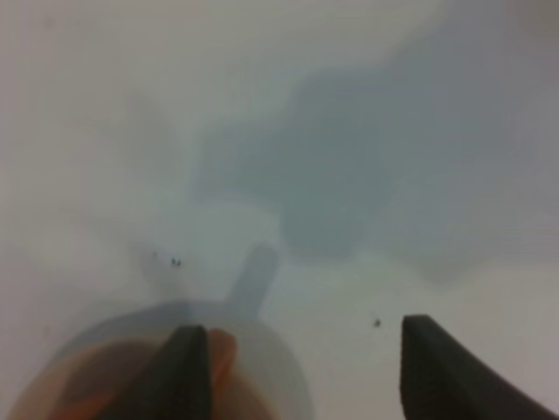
Prompt: how far is the teapot located at <87, 385> off the gripper centerline, left or right in cm? Answer in JSON. Use signs: + is right.
Response: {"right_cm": -7.1}

Prompt: how far do I still have to push forward to be even with the teapot located at <87, 385>
Answer in cm. Answer in JSON.
Response: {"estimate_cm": 5.9}

Prompt: need the TCP aimed at the teapot located at <87, 385>, camera frame up or down? Answer in JSON.
Response: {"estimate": "down"}

